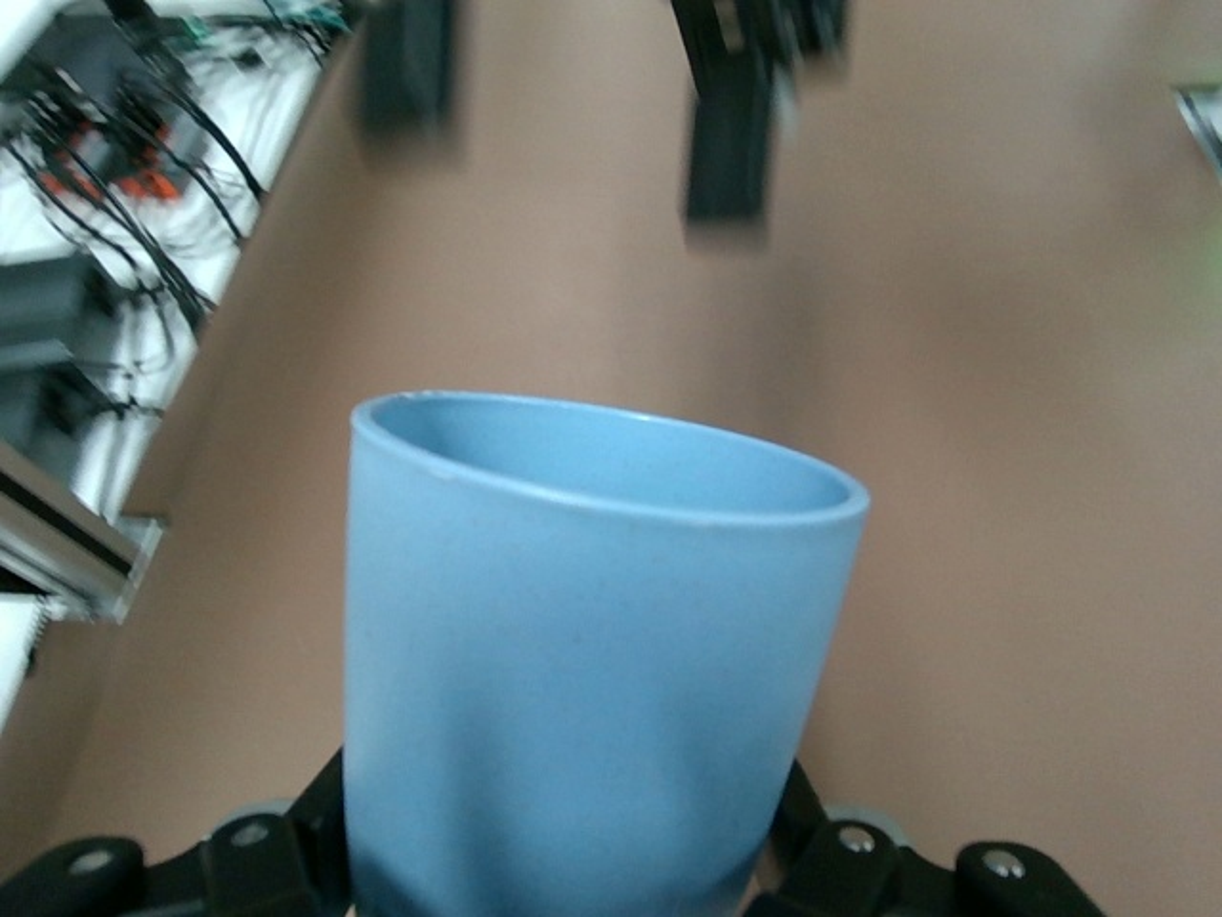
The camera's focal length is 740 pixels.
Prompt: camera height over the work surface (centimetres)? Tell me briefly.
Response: It's 46 cm up.

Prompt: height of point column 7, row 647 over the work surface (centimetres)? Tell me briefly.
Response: Its height is 0 cm.

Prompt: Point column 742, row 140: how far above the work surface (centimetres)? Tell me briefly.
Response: It's 30 cm up.

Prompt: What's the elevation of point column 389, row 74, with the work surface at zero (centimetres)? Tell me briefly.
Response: Its height is 33 cm.

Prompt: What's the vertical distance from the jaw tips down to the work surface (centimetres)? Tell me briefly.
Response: I'd estimate 29 cm.

